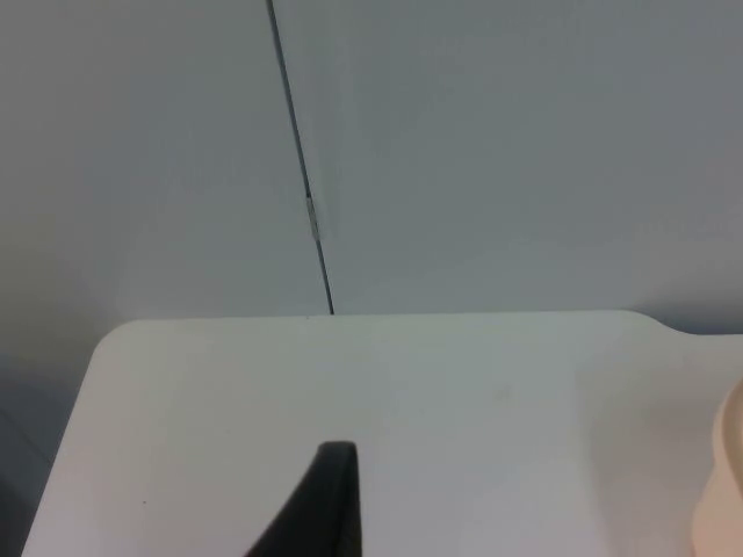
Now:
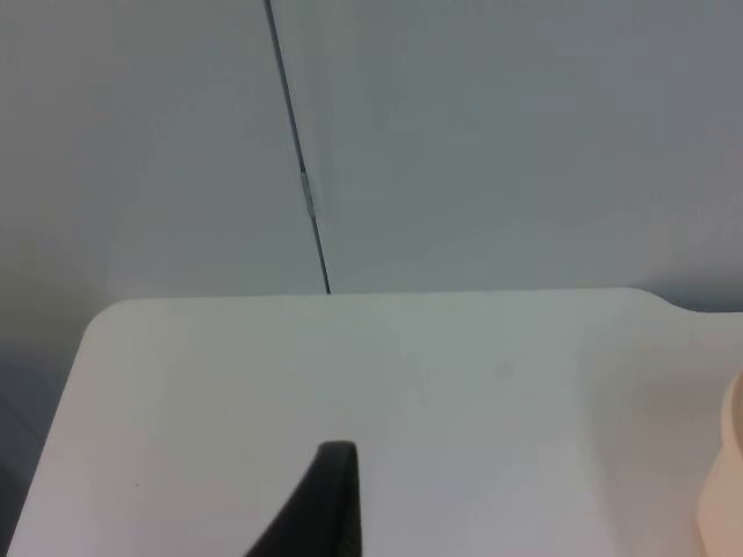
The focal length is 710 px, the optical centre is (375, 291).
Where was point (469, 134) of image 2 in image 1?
[468, 160]
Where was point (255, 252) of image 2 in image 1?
[261, 274]
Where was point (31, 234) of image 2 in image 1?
[44, 257]
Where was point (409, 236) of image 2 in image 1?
[410, 258]
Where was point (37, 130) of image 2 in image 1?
[52, 157]
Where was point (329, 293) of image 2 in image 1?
[332, 313]
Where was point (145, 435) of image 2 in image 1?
[152, 453]
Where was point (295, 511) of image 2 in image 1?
on the gripper
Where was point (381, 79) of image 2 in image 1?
[383, 108]
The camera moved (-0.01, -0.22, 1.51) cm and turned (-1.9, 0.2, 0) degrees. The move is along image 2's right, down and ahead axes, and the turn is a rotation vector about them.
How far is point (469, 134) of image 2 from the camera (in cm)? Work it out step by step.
In image 1: (468, 160)
Lens distortion: small
Corrected for the turn = (468, 160) rotated by (1.9, -0.2, 0) degrees = (466, 136)
Parallax in x = 466 - 469 = -3 px, too small to triangulate
Depth ~ 49.2 cm
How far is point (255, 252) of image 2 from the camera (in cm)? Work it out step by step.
In image 1: (261, 274)
Lens distortion: small
Corrected for the turn = (261, 274) rotated by (1.9, -0.2, 0) degrees = (258, 250)
Parallax in x = 258 - 255 = 3 px, too small to triangulate
Depth ~ 59.5 cm
